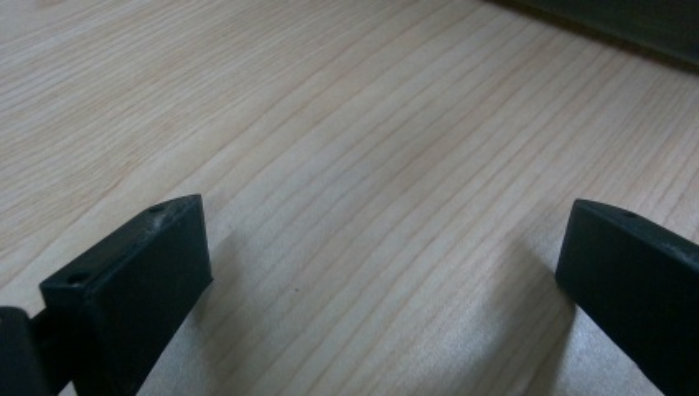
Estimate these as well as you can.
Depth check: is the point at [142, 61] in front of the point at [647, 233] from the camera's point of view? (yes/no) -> No
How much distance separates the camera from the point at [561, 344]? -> 0.089 meters
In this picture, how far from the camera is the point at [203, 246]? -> 0.082 meters
